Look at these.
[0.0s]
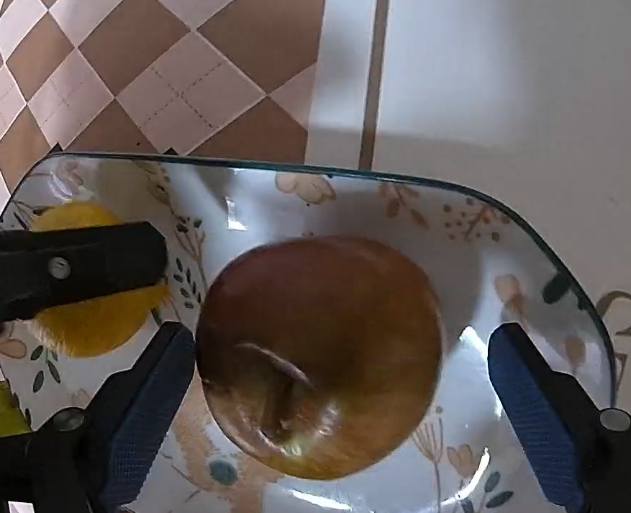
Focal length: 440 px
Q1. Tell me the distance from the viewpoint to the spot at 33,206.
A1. Depth: 7.2 inches.

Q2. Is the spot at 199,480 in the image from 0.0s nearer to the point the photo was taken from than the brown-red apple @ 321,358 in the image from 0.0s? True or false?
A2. false

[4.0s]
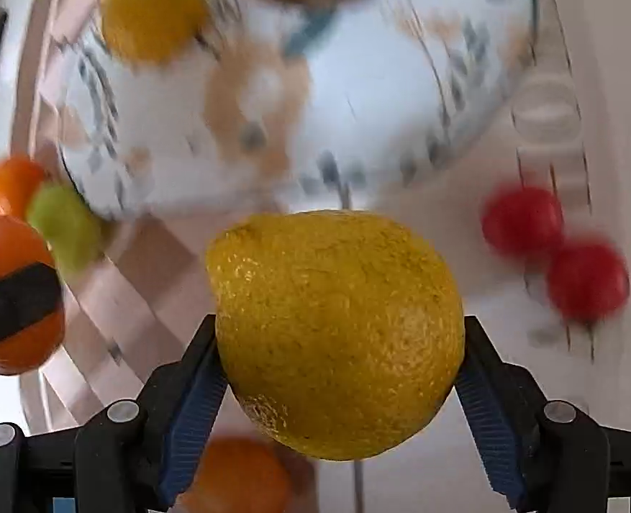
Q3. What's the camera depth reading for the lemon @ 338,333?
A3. Maybe 3.3 inches.

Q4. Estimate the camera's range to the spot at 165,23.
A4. The depth is 7.2 inches.

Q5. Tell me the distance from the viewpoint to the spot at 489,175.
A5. The depth is 6.4 inches.

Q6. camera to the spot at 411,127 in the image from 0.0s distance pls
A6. I'd estimate 5.6 inches.

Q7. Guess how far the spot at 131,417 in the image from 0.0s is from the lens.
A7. Close to 3.2 inches.

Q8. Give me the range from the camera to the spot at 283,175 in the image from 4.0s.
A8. I'd say 7.2 inches.

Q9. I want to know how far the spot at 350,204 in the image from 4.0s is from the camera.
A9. Estimated at 7.5 inches.

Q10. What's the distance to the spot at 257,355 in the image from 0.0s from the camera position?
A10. The depth is 3.7 inches.

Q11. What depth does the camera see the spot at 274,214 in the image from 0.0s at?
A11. The camera is 5.6 inches from the spot at 274,214 in the image from 0.0s.

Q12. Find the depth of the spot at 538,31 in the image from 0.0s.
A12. That's 4.9 inches.

